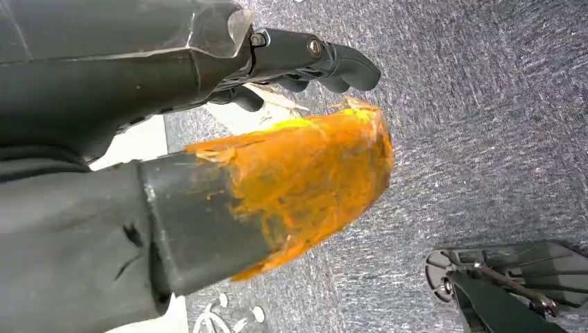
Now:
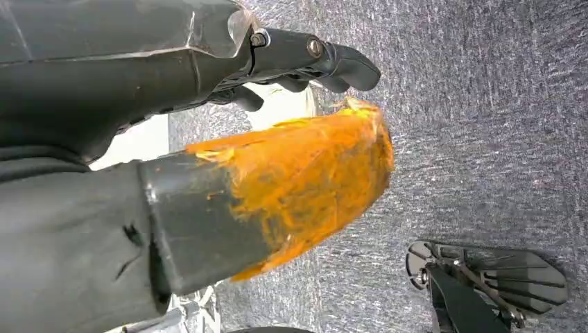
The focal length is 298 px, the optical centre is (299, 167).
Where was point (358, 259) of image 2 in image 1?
[377, 281]
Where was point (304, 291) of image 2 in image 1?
[327, 326]
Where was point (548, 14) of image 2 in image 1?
[509, 14]
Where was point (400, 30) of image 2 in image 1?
[378, 50]
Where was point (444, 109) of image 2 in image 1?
[433, 115]
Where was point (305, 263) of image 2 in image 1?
[324, 295]
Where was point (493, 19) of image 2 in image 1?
[460, 26]
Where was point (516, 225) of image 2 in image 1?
[529, 216]
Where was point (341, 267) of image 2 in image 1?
[361, 292]
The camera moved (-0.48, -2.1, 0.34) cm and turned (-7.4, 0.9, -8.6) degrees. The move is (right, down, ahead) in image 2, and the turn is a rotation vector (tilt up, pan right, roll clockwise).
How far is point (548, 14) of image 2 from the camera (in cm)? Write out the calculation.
Same point in image 1: (509, 14)
Lens distortion: small
Corrected for the turn = (509, 14) rotated by (7.4, -0.9, 8.6) degrees = (541, 0)
Parallax in y = 0 - 14 = -14 px
Pixels from centre = 0 - 167 = -167 px
Depth = (focal length * move down - pixels from centre * move ahead) / parallax = (298 * (-2.1) - (-167) * 0.34) / (-14) = (-625.8 - (-56.78)) / (-14) = -569.02 / (-14) = 40.6 cm
